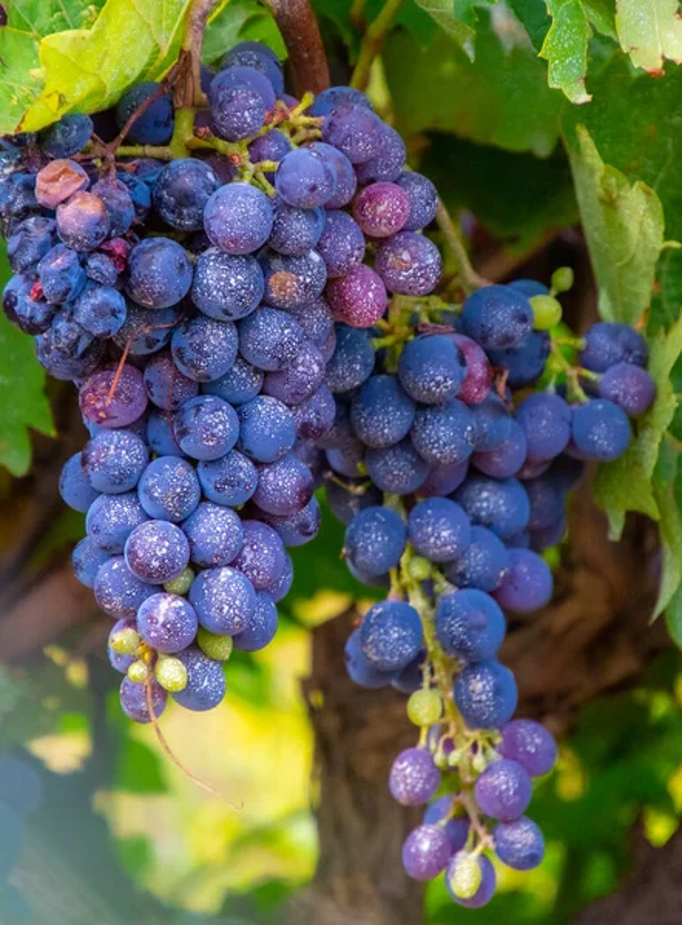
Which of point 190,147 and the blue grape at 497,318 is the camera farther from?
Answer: the blue grape at 497,318
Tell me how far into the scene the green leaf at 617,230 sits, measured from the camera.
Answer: approx. 16.2 inches
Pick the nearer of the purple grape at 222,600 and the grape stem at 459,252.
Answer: the purple grape
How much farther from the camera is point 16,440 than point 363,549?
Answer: approx. 3.5 inches
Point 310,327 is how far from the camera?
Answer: approx. 13.1 inches
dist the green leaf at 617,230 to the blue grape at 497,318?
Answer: approx. 2.0 inches
